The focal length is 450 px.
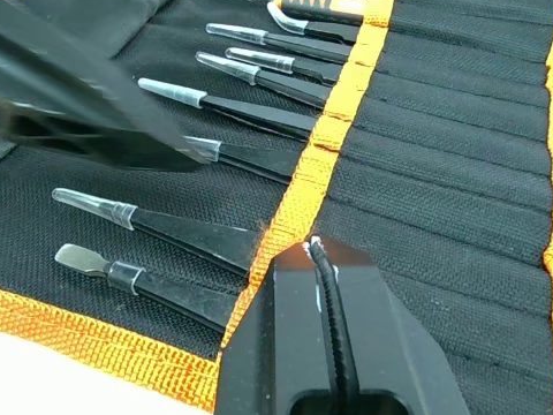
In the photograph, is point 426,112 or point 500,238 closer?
point 500,238

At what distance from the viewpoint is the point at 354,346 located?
0.202 ft

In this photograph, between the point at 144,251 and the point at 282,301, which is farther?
the point at 144,251

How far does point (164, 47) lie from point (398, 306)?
0.128 meters

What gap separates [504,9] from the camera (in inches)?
6.77

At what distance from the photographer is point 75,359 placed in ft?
0.306

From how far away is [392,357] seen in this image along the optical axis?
0.061m

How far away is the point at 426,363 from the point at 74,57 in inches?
3.25

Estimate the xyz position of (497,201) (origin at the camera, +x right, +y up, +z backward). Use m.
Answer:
(0.057, 0.002, -0.117)

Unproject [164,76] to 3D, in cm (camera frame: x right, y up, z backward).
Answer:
(-3.7, 4.3, -14.8)

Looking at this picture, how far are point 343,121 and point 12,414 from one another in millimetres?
109

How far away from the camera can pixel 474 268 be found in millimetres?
105

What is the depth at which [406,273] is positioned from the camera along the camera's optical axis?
10.4cm

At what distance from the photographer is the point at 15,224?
114mm

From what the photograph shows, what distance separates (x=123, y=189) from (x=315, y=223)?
0.166 ft

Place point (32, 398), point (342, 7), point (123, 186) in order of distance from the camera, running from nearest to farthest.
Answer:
point (32, 398), point (123, 186), point (342, 7)

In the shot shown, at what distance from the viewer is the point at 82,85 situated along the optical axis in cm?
8.6

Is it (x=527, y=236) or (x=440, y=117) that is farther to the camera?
(x=440, y=117)

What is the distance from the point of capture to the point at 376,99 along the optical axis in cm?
14.3

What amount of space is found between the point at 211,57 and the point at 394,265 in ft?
0.304

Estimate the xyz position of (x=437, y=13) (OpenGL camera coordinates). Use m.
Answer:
(0.060, 0.072, -0.170)

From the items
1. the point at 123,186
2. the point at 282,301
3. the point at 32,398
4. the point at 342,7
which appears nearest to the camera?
the point at 282,301

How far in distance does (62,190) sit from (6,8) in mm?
47
